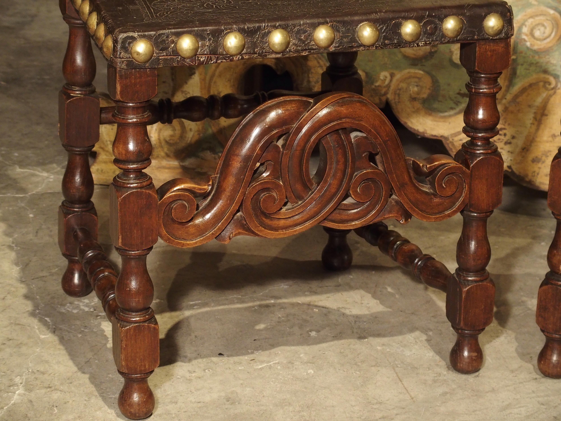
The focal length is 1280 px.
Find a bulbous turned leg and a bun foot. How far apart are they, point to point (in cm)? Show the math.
Bulbous turned leg: at (76, 147), depth ≈ 186.1 cm
Bun foot: at (467, 352), depth ≈ 174.8 cm
Difference across the image ≈ 62.0 cm
Depth difference = 186.1 - 174.8 = 11.3 cm
Distance = sqrt(difference across the image^2 + depth difference^2) = sqrt(62.0^2 + 11.3^2) = 63.0 cm
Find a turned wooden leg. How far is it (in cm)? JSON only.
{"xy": [479, 204], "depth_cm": 166.8}
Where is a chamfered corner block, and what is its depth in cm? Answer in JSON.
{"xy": [136, 346], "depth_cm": 160.3}
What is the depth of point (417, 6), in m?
1.563
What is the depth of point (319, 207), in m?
1.607
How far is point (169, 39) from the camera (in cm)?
147.5
